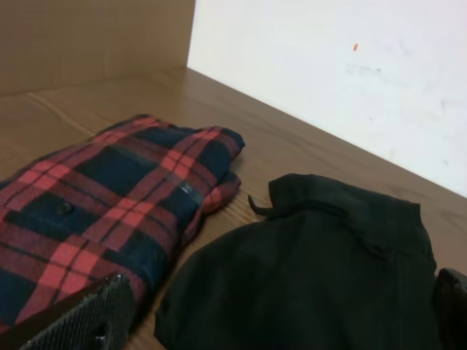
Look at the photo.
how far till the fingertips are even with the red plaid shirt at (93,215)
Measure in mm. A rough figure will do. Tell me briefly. The red plaid shirt at (93,215): 129 millimeters.
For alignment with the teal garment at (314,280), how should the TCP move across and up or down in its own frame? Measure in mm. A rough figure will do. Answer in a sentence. It's 31 millimeters right and 113 millimeters down in the gripper's frame.
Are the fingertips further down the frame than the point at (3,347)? No.
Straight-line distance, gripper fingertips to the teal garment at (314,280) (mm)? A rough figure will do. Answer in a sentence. The gap is 166 millimeters.
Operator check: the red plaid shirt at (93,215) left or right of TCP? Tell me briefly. From what I can see, left.
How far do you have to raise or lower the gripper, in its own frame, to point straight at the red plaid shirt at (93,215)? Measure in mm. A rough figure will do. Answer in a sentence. Shift 59 millimeters down.
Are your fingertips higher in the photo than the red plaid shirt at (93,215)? No.
